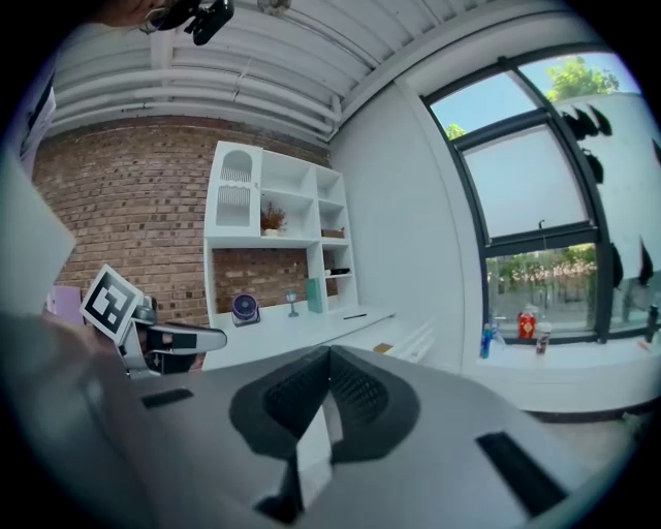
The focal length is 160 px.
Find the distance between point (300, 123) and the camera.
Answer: It's about 124.5 centimetres away.
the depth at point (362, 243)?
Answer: 131.3 centimetres.
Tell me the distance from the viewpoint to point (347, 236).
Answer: Approximately 124.4 centimetres.
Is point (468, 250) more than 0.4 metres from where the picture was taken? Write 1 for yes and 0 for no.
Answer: 1
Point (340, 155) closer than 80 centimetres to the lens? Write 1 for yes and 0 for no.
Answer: 0
